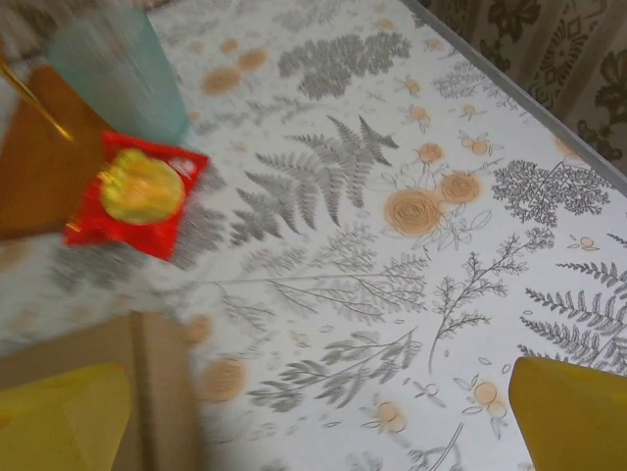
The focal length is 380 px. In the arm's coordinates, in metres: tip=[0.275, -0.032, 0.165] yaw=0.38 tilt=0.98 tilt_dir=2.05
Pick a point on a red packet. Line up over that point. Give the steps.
Red packet: at (137, 191)
Spot straight below the gripper: (358, 426)
Offset right in the image ≈ -0.155 m
Offset up in the image ≈ 0.162 m
Image right, in the arm's axes = (cos(yaw), sin(yaw)) = (cos(0.38), sin(0.38)) = (0.929, 0.371)
Image up, in the arm's axes = (-sin(yaw), cos(yaw)) = (-0.371, 0.929)
Move = offset right · image right + offset up · image up = -0.155 · (0.929, 0.371) + 0.162 · (-0.371, 0.929) = (-0.204, 0.093) m
Goal = tip + move = (0.275, -0.032) + (-0.204, 0.093) = (0.071, 0.061) m
Length of the move = √((-0.204)² + 0.093²) = 0.224 m
Lined up before moving (within 0.02 m)? 0.224 ≥ 0.02, so no
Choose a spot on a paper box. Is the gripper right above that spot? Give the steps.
Paper box: at (162, 384)
Spot straight below the gripper: (358, 426)
Offset right in the image ≈ -0.101 m
Offset up in the image ≈ 0.020 m
Image right, in the arm's axes = (cos(yaw), sin(yaw)) = (cos(0.38), sin(0.38)) = (0.929, 0.371)
Image up, in the arm's axes = (-sin(yaw), cos(yaw)) = (-0.371, 0.929)
Move = offset right · image right + offset up · image up = -0.101 · (0.929, 0.371) + 0.020 · (-0.371, 0.929) = (-0.101, -0.019) m
Goal = tip + move = (0.275, -0.032) + (-0.101, -0.019) = (0.174, -0.051) m
Length of the move = √((-0.101)² + (-0.019)²) = 0.103 m
Lined up (within 0.02 m)? 0.103 ≥ 0.02, so no
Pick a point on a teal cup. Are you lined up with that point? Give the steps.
Teal cup: at (118, 69)
Spot straight below the gripper: (358, 426)
Offset right in the image ≈ -0.145 m
Offset up in the image ≈ 0.217 m
Image right, in the arm's axes = (cos(yaw), sin(yaw)) = (cos(0.38), sin(0.38)) = (0.929, 0.371)
Image up, in the arm's axes = (-sin(yaw), cos(yaw)) = (-0.371, 0.929)
Move = offset right · image right + offset up · image up = -0.145 · (0.929, 0.371) + 0.217 · (-0.371, 0.929) = (-0.215, 0.148) m
Goal = tip + move = (0.275, -0.032) + (-0.215, 0.148) = (0.060, 0.116) m
Length of the move = √((-0.215)² + 0.148²) = 0.261 m
Lined up (within 0.02 m)? 0.261 ≥ 0.02, so no
